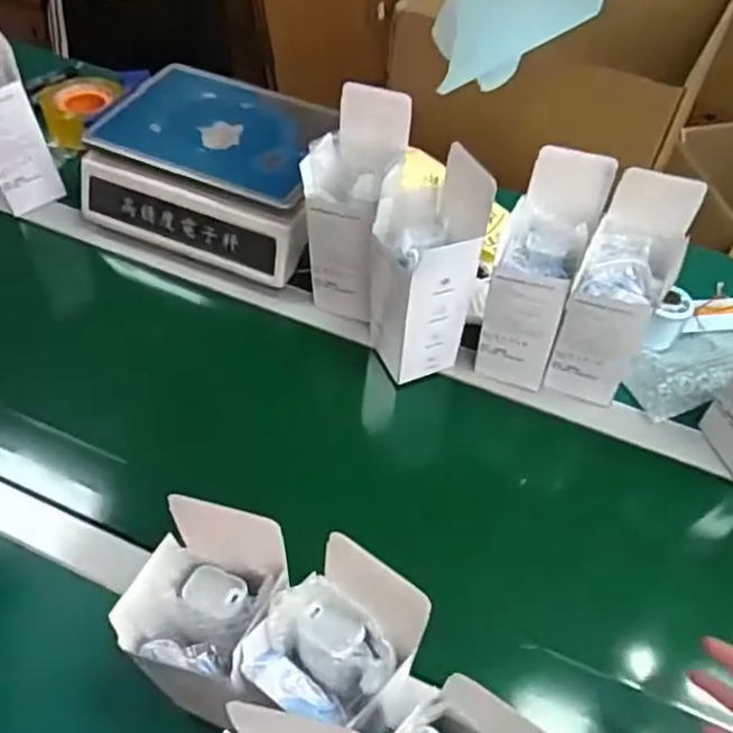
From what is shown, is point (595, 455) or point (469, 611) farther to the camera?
point (595, 455)

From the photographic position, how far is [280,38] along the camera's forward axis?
1407 millimetres

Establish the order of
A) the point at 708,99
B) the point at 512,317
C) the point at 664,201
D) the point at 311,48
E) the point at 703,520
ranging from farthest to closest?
1. the point at 708,99
2. the point at 311,48
3. the point at 703,520
4. the point at 512,317
5. the point at 664,201

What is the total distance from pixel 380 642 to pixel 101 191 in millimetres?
645

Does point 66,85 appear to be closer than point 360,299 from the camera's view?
No

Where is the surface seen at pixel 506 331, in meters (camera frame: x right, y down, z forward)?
(0.141, -0.036, 0.706)

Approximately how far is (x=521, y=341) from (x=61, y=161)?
0.668m

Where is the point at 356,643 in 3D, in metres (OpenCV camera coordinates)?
(-0.006, 0.166, 0.420)

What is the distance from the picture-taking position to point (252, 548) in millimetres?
423

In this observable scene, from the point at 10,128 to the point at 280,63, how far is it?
74.7cm

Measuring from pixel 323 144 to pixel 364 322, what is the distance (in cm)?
19.8

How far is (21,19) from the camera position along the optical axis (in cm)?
168.4

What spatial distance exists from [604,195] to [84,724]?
66.4 cm

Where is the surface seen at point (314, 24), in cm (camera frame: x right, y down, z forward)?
(-10.3, -67.5, 138.2)

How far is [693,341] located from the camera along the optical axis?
31.55 inches

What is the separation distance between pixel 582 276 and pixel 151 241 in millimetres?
503

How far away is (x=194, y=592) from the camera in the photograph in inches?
18.04

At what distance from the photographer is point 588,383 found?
0.725 meters

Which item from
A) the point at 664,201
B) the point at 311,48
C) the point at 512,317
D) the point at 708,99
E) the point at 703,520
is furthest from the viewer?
the point at 708,99

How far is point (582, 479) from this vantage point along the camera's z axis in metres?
1.030

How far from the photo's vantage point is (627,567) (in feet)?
3.403

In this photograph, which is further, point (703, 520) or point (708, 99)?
point (708, 99)

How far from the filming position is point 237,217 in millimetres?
792
